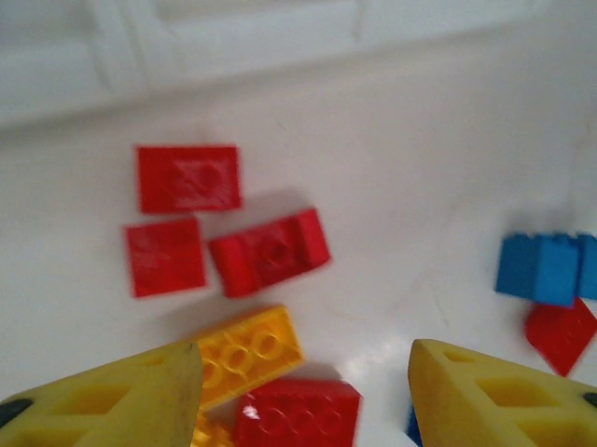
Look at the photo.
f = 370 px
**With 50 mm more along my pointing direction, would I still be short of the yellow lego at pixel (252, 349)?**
yes

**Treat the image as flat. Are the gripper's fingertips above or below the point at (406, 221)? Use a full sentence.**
The gripper's fingertips appear below the point at (406, 221) in the image.

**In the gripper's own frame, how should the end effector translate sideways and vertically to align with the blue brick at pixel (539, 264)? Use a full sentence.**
It's 145 mm to the right and 48 mm down in the gripper's frame.

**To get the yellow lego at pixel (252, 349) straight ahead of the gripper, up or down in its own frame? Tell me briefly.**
Move the gripper down.

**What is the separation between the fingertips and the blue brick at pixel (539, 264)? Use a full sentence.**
The straight-line distance between the gripper tips and the blue brick at pixel (539, 264) is 196 mm.

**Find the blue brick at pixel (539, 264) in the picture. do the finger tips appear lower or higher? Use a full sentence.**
In the picture, the finger tips appear lower than the blue brick at pixel (539, 264).

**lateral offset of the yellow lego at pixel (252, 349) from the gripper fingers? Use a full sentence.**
With respect to the gripper tips, the lateral displacement of the yellow lego at pixel (252, 349) is 25 mm to the left.

